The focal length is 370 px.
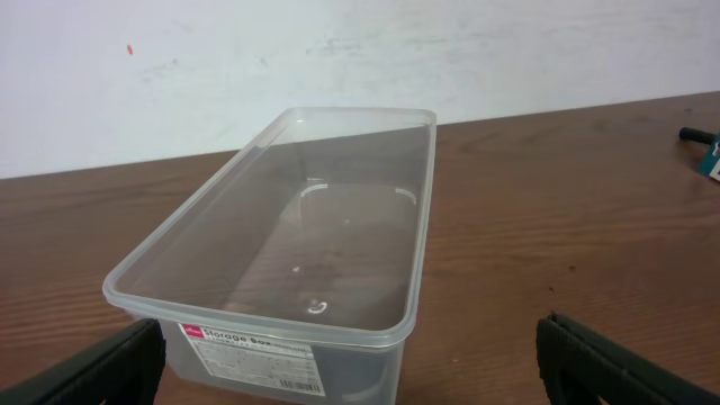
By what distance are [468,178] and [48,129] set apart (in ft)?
2.02

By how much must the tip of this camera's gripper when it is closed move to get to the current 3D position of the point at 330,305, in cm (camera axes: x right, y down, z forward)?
(-2.7, 5.5, 22.3)

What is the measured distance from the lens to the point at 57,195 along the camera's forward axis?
51.3 centimetres

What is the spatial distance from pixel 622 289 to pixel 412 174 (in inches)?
9.69

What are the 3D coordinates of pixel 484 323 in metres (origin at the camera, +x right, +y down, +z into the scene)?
(0.098, 0.097, 0.294)

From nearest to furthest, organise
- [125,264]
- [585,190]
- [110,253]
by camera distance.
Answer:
1. [125,264]
2. [110,253]
3. [585,190]

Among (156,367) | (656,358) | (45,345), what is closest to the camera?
(156,367)

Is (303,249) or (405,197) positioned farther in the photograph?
(405,197)

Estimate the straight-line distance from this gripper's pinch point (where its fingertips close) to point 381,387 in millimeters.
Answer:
147

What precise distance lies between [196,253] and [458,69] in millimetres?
496

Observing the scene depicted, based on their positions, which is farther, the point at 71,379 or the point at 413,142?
the point at 413,142

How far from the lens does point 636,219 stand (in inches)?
15.47

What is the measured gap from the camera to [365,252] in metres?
0.38

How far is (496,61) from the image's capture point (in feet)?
1.98

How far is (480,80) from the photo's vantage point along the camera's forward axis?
616mm

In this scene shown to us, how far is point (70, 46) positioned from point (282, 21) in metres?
0.29

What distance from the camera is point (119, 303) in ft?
0.65

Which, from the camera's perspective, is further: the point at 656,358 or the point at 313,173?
the point at 313,173

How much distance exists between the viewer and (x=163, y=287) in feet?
0.84

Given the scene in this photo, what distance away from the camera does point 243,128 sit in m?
0.59

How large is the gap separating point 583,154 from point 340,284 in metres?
0.41

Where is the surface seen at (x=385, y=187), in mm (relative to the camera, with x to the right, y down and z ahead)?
(30, -21, 480)

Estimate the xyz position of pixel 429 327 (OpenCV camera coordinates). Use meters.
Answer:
(0.054, 0.100, 0.294)

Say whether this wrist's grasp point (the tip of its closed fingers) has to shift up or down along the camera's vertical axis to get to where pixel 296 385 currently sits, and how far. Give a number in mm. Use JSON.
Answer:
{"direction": "down", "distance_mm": 80}

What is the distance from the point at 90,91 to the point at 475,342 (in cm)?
60.1

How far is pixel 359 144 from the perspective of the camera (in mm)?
453

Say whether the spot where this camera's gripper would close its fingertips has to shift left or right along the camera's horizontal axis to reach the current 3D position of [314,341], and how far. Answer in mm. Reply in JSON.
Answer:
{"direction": "left", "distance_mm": 23}
